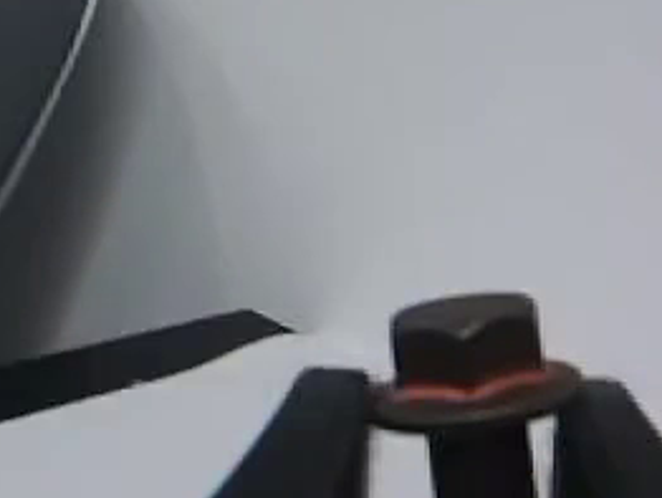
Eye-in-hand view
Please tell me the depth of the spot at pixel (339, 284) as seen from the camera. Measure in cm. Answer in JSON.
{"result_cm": 84.9}
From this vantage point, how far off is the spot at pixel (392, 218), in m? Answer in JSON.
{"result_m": 0.812}
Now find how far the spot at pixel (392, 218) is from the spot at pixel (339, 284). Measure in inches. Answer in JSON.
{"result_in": 2.6}
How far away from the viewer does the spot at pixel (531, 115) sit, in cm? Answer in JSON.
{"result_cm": 73.5}
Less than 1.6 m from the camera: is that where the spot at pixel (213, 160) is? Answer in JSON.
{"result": true}
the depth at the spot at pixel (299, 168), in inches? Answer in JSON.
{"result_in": 33.7}
